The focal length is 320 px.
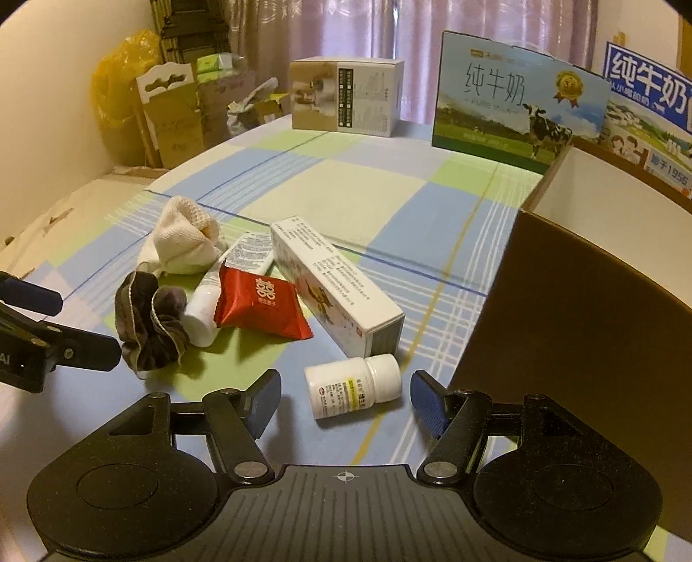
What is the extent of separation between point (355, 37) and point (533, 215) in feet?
5.076

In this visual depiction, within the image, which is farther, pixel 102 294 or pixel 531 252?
pixel 102 294

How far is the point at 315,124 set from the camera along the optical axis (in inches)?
19.83

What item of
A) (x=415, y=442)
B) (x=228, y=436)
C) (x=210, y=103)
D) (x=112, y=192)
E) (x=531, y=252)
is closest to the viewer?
(x=228, y=436)

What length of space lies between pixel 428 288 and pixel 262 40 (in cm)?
176.9

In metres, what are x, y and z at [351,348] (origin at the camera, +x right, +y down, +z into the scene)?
(0.004, 0.027, 0.178)

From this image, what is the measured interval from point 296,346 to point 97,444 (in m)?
0.145

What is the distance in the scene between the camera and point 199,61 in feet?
3.336

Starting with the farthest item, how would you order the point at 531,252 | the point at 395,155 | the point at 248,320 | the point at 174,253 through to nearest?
the point at 395,155, the point at 174,253, the point at 248,320, the point at 531,252

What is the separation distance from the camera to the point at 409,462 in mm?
143

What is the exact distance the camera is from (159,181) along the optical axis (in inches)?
15.32

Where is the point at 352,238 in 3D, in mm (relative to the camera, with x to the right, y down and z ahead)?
(7, -52, 279)

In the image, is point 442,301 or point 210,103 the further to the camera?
point 210,103

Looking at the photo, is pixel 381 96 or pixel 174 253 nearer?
pixel 174 253

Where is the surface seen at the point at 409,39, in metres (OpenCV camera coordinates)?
(0.278, -1.110, 1.037)

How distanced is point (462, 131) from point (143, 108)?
1180mm

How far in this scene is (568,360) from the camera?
0.331 ft

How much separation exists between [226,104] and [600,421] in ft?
4.309

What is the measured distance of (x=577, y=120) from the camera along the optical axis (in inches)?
13.33

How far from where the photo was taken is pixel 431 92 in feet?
3.841

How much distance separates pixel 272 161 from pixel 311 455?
0.386 m

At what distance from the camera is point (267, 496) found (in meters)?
0.050

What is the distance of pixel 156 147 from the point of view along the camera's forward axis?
3.463 ft
